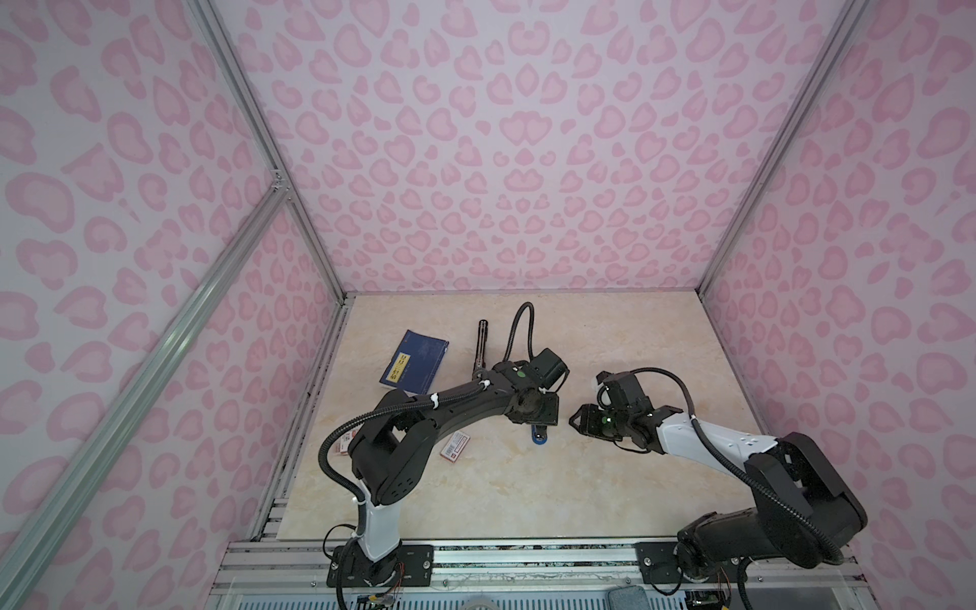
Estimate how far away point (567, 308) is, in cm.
119.7
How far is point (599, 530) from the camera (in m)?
0.80
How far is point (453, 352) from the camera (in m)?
1.08
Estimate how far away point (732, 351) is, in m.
1.14
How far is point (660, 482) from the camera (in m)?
0.86
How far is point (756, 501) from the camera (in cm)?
47.3
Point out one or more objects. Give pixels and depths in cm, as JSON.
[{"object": "aluminium front rail frame", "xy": [523, 572], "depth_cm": 74.3}]
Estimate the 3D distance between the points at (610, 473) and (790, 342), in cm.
54.5
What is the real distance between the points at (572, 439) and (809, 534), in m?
0.52
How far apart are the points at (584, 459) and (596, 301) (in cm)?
52.0
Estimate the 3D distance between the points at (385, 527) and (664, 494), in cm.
60.0
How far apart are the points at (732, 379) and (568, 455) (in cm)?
51.9
